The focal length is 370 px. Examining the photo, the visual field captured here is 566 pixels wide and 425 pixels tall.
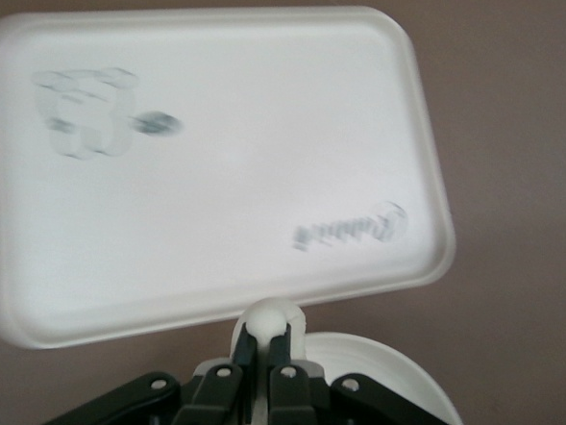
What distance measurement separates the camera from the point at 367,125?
0.945 ft

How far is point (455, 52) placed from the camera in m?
0.32

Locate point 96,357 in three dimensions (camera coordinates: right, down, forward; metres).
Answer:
(-0.117, 0.091, 0.232)

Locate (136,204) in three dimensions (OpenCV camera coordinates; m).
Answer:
(-0.097, -0.005, 0.249)

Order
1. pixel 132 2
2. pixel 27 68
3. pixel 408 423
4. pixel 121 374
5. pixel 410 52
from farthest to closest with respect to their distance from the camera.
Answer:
pixel 410 52
pixel 132 2
pixel 27 68
pixel 121 374
pixel 408 423

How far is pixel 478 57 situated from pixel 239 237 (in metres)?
0.26

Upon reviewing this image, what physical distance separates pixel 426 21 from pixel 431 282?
0.717ft

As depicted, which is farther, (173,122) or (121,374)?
(173,122)

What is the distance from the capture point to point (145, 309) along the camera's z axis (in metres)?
0.24

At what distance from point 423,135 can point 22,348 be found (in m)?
0.32

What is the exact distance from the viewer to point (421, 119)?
0.30 meters

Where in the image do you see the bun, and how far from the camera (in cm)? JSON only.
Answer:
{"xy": [268, 321], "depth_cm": 14.2}

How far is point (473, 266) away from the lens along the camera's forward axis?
28.1 cm

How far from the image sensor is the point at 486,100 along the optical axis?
311mm

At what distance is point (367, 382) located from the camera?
0.11 metres

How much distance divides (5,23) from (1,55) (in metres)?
0.03

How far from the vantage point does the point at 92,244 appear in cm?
24.0

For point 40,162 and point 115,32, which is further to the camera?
point 115,32
